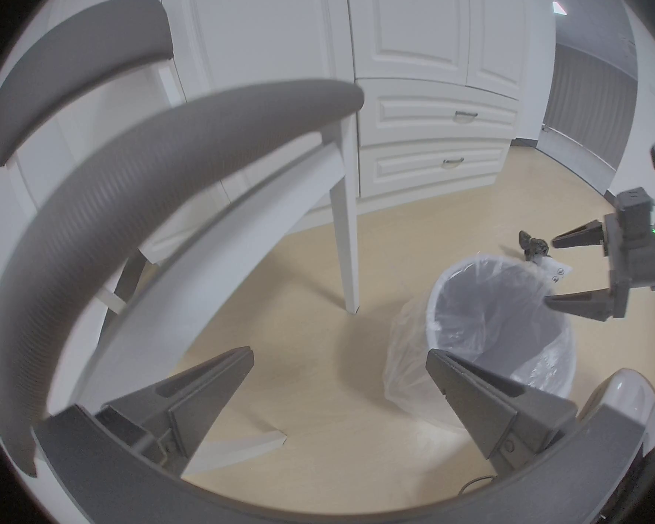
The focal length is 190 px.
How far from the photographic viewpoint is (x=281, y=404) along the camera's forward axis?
346mm

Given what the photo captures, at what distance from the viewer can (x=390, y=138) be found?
0.483 metres

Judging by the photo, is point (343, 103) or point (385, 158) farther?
point (385, 158)

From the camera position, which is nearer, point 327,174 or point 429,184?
point 327,174

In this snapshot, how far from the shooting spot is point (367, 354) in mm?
392

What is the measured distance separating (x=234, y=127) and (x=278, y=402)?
1.501ft

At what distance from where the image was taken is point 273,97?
0.251 ft

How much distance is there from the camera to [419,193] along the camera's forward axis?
2.269 ft

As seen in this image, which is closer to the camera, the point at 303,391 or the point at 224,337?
the point at 303,391

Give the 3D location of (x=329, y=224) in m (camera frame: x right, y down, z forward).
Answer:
(0.006, -0.137, 0.696)

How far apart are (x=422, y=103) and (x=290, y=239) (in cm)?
60.7

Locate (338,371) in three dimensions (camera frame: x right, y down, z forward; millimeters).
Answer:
(23, 233, 378)

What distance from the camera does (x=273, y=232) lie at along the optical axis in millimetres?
131

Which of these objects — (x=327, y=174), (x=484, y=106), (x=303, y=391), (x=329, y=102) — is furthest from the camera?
(x=484, y=106)

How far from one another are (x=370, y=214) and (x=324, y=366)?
54.2 cm

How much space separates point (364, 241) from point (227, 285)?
1.782ft

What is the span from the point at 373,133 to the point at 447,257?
1.394ft

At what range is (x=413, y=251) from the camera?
0.559 meters

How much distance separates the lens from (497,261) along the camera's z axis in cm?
22.0

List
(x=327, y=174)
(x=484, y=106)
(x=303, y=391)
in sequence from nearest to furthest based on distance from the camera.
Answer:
(x=327, y=174) → (x=303, y=391) → (x=484, y=106)

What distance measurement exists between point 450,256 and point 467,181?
0.463m

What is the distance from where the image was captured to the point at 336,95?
0.109 metres

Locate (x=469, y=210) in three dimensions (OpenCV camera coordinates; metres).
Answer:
(0.575, -0.209, 0.647)
